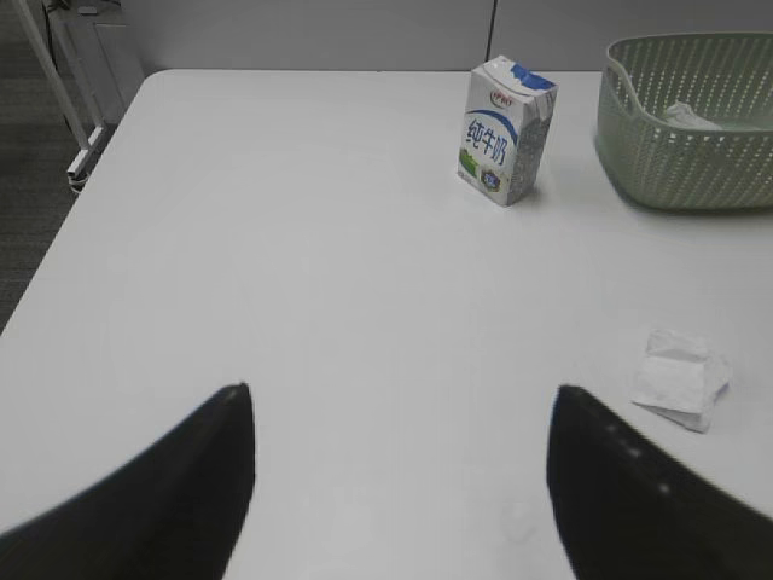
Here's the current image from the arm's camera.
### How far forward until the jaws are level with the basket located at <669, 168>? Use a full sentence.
The axial distance from the jaws to the basket located at <669, 168> is 36.9 cm.

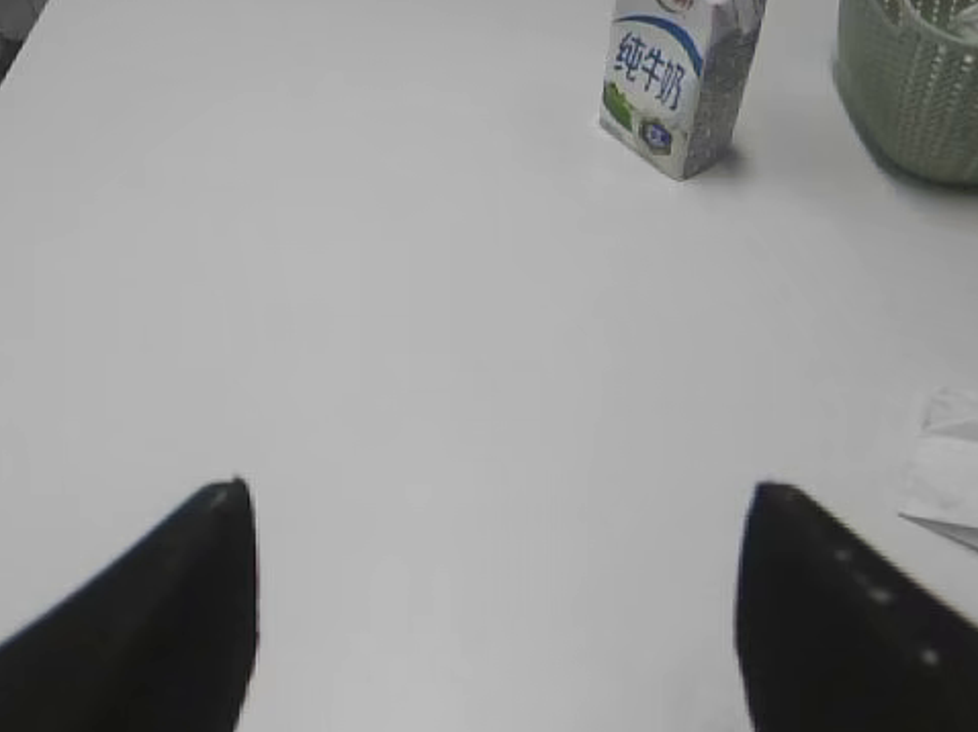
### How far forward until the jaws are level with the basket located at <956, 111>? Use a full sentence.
The axial distance from the jaws to the basket located at <956, 111> is 36.7 cm.

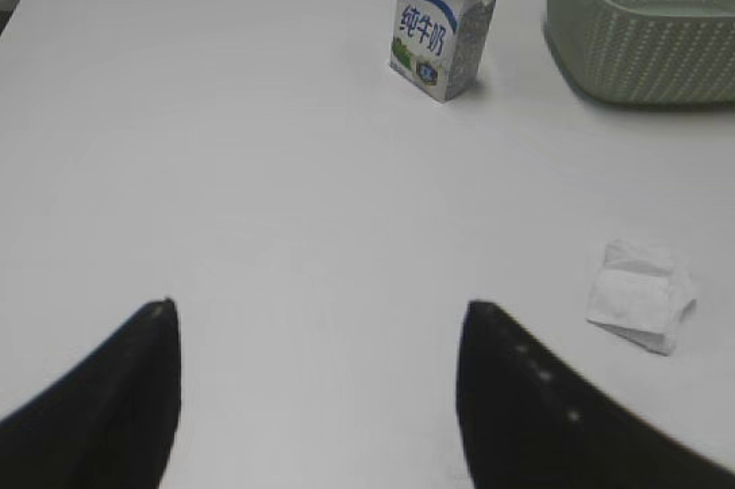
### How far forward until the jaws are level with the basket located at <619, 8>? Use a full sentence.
The axial distance from the jaws to the basket located at <619, 8> is 35.7 cm.

